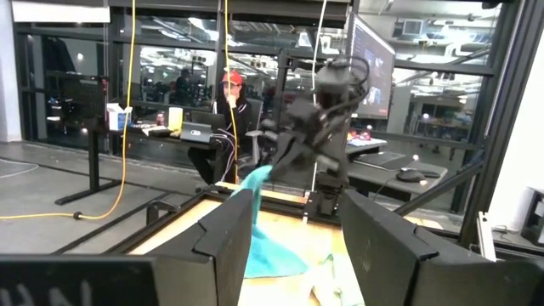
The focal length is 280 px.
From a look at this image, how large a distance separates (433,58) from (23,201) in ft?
14.82

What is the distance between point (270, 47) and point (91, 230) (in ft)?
8.93

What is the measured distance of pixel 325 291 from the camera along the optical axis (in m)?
0.48

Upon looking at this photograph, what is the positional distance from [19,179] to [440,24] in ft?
16.49

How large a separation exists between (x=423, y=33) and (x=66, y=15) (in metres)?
4.59

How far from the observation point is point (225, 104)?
2.62 meters

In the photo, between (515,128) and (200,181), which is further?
(200,181)

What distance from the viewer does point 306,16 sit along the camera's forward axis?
319.4cm

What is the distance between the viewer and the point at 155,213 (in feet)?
2.28

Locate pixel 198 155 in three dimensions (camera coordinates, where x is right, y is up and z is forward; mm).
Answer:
(-691, 5, 2508)

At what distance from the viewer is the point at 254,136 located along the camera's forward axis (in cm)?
284.4

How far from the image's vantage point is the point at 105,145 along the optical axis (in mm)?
3731

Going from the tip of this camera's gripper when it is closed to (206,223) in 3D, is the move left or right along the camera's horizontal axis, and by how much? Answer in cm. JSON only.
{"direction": "left", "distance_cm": 2.8}

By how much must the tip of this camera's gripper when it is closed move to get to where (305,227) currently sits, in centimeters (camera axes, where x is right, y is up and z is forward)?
(7.2, -17.0, 61.8)

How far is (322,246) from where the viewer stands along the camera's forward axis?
25.30 inches

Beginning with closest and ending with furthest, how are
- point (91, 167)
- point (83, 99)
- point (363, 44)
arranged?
point (363, 44)
point (83, 99)
point (91, 167)

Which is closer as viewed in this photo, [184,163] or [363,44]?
[363,44]

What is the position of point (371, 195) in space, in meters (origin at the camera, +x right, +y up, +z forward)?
(0.390, -0.163, 1.109)

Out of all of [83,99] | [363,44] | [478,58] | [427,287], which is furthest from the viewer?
[478,58]

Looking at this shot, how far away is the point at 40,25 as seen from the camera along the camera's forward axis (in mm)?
3808

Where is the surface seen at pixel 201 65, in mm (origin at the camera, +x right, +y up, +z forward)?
(-962, 1177, 3603)

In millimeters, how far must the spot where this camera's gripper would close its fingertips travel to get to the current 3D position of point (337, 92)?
403

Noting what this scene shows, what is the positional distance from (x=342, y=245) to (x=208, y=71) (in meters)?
3.38

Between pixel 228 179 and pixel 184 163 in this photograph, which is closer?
pixel 228 179

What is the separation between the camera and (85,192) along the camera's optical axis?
276.0 cm

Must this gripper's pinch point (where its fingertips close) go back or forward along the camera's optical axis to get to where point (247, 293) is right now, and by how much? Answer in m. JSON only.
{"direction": "forward", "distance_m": 0.352}

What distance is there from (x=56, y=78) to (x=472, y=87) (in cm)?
417.2
